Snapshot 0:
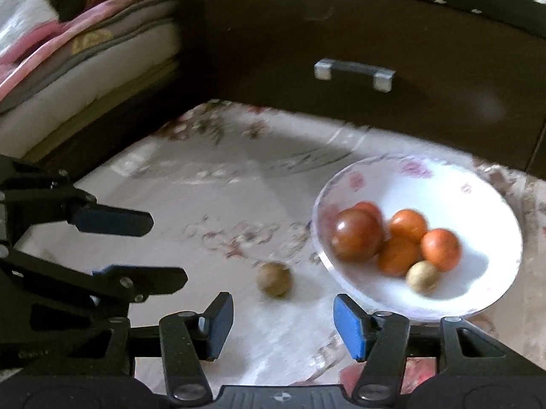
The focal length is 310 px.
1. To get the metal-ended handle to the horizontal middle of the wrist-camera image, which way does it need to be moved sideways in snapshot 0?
Left.
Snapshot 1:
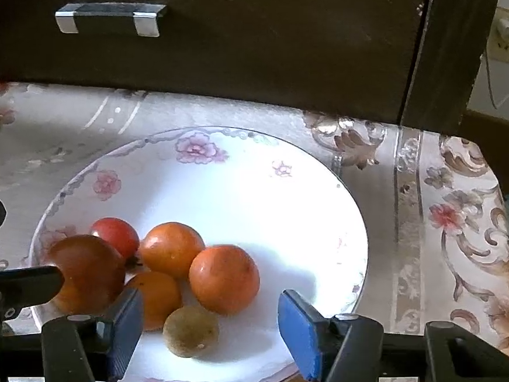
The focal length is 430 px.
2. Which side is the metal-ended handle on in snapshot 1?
Left.
